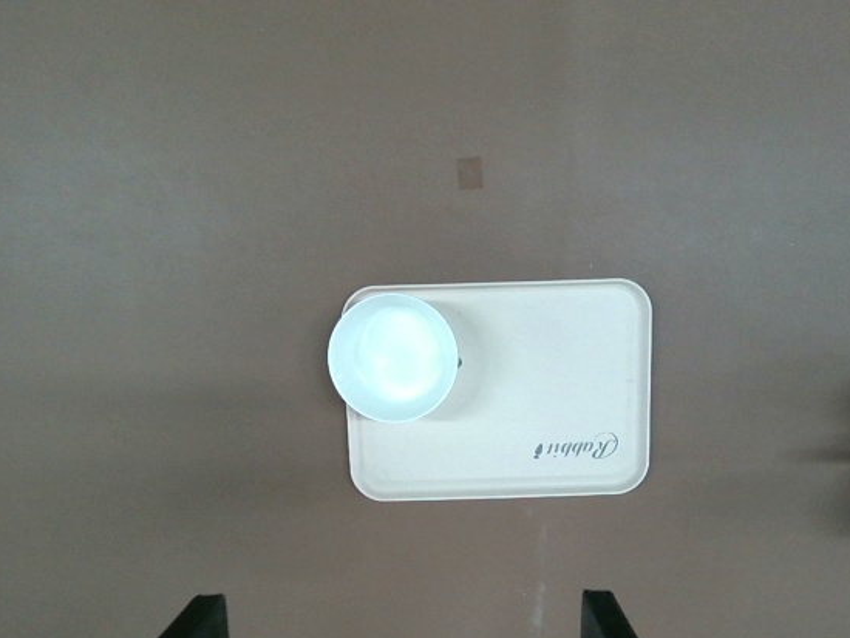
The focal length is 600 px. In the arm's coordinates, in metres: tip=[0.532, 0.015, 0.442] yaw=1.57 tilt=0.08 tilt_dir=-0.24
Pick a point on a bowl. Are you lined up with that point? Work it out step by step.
Bowl: at (391, 357)
Going straight down, the gripper lands at: (442, 373)
Error right in the picture ~ -0.049 m
Error up in the picture ~ 0.014 m
Picture right, in the arm's axes = (cos(yaw), sin(yaw)) = (cos(1.57), sin(1.57)) = (0.001, 1.000)
Picture up, in the arm's axes = (-sin(yaw), cos(yaw)) = (-1.000, 0.001)
Move = error right * picture right + error up * picture up = -0.049 * (0.001, 1.000) + 0.014 * (-1.000, 0.001) = (-0.014, -0.049) m
New position = tip + move = (0.532, 0.015) + (-0.014, -0.049) = (0.518, -0.034) m
Distance to move = sqrt((-0.014)**2 + (-0.049)**2) = 0.051 m
Lined up (within 0.02 m)? 0.051 >= 0.02, so no
